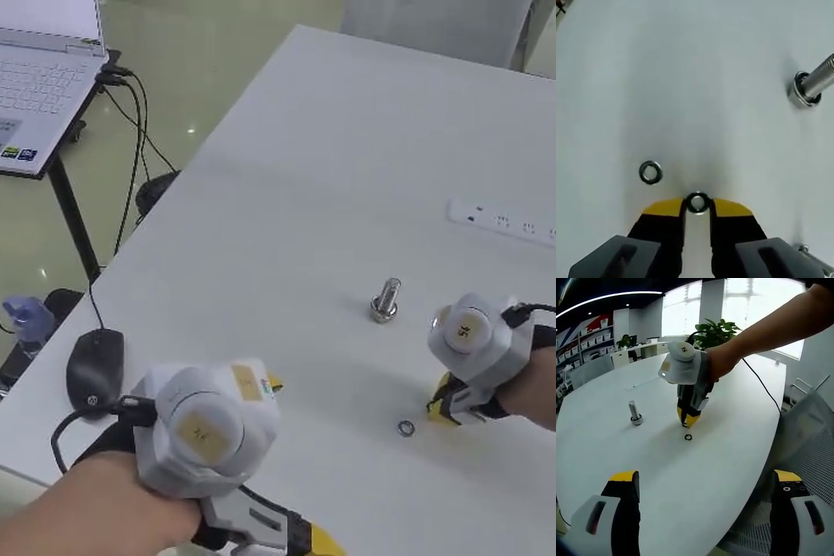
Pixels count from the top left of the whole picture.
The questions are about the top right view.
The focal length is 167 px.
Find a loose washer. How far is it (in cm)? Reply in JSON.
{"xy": [651, 170], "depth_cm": 12.6}
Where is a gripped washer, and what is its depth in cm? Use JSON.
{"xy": [696, 202], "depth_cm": 11.9}
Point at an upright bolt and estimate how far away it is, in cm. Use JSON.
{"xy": [817, 81], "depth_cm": 10.2}
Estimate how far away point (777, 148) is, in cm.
12.9
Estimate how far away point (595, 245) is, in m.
0.109
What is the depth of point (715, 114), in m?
0.137
